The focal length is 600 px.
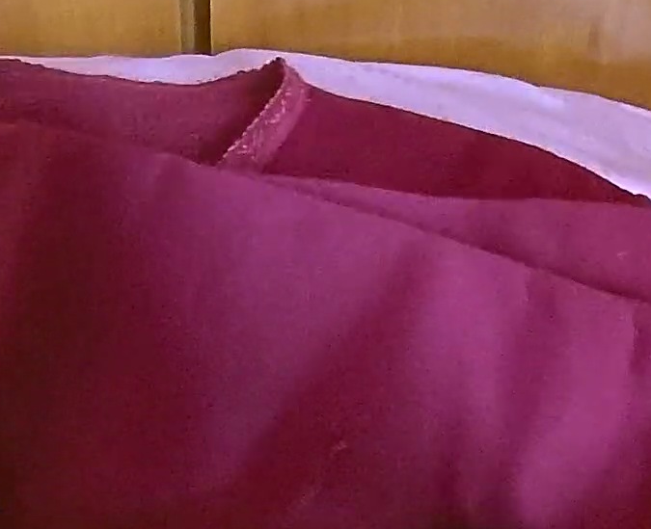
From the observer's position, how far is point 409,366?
122 mm

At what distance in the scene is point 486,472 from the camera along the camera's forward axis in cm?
11.3

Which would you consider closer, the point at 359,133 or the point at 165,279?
the point at 165,279

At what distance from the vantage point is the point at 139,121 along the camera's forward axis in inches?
7.92

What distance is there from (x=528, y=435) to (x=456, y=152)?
108 mm

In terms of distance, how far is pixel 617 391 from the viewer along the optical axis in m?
0.127

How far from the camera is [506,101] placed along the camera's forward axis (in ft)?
0.938

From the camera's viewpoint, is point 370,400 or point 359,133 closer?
point 370,400

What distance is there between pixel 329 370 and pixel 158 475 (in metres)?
0.040

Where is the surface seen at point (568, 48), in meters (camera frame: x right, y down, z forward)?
(0.147, -0.133, 0.321)

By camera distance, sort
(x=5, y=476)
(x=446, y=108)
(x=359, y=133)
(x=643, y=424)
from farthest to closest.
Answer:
(x=446, y=108)
(x=359, y=133)
(x=643, y=424)
(x=5, y=476)

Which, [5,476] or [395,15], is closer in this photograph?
[5,476]

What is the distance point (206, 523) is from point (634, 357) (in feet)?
0.349

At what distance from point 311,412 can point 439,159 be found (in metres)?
0.111

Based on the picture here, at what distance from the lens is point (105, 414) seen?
10.7cm

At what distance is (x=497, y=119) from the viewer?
0.880 feet

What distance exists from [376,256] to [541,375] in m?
0.045

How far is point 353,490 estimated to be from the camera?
0.107 meters

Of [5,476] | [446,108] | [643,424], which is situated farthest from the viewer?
[446,108]

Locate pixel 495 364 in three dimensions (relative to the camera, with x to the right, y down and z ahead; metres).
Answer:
(0.037, 0.020, 0.125)

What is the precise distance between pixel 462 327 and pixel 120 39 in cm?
29.0

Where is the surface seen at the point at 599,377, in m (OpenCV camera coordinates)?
(0.065, 0.023, 0.127)

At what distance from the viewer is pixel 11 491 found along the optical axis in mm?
96
